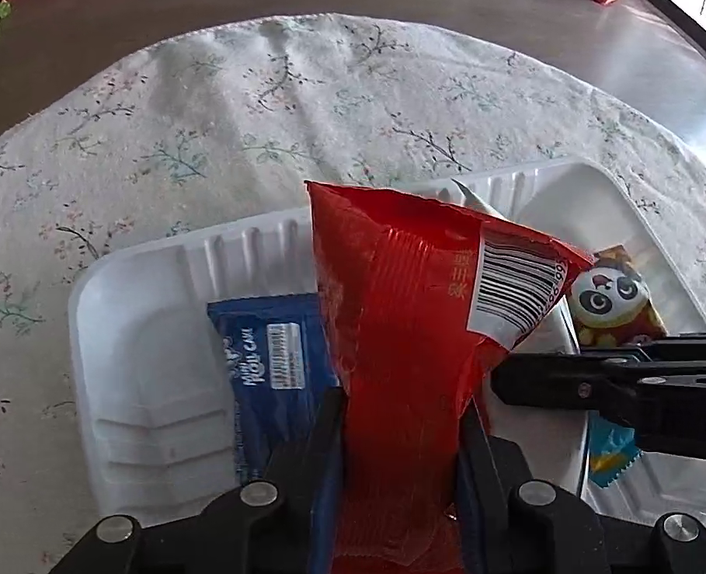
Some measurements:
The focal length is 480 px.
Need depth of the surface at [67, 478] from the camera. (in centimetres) 16.0
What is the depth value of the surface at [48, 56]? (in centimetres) 101.8
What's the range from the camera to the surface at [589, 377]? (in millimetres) 138
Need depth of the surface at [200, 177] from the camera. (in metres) 0.239
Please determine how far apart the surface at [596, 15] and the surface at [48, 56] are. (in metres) 1.930
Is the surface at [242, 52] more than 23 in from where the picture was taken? no
